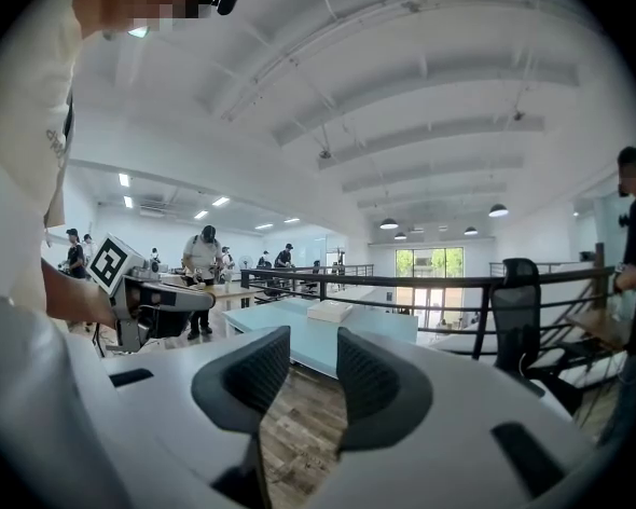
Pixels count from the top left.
- Who's farther from the camera here, the spot at pixel (279, 210) or the spot at pixel (163, 250)?
- The spot at pixel (163, 250).
- Need depth of the spot at pixel (294, 170) from the camera. Report lengths in m.
- 3.59 m.
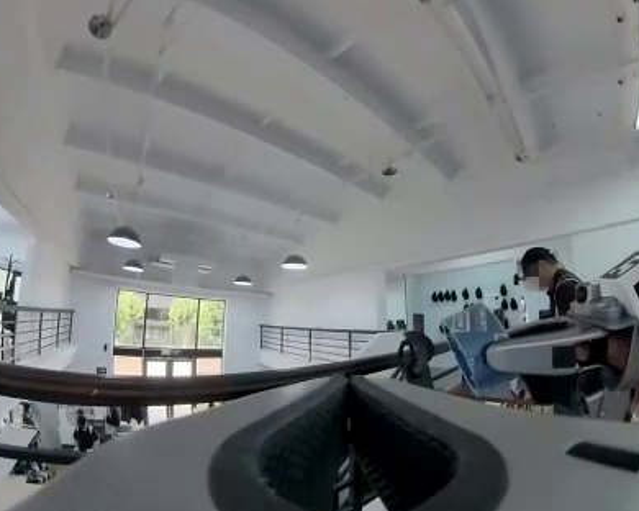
- Who's farther from the camera here, the spot at pixel (431, 161) or the spot at pixel (271, 292)?
- The spot at pixel (271, 292).
- Need depth of the spot at pixel (297, 180) from the camera. Report lengths in m.
- 4.69 m.
